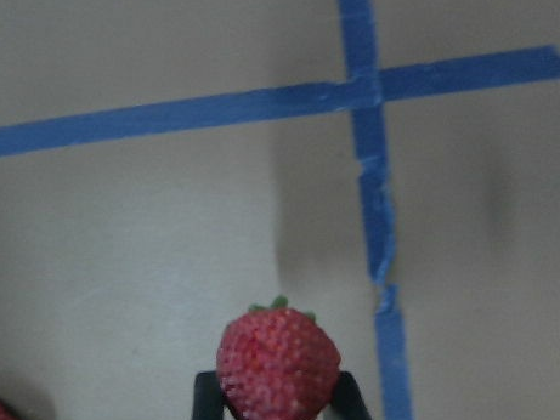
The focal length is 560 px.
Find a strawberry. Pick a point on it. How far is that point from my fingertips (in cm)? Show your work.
Where the fingertips would meet: pixel (274, 407), depth ≈ 16.0 cm
Strawberry: pixel (276, 361), depth ≈ 14.1 cm
Forward = object depth − fingertip depth = 14.1 − 16.0 = -1.9 cm
Right of the fingertips ≈ -0.1 cm
Down from the fingertips ≈ -1.9 cm
Straight-line distance = √(forward² + right² + down²) = √((-1.9)² + (-0.1)² + (-1.9)²) = 2.7 cm
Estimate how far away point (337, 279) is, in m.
0.186
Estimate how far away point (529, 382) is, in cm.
18.3
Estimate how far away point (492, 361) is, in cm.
18.4
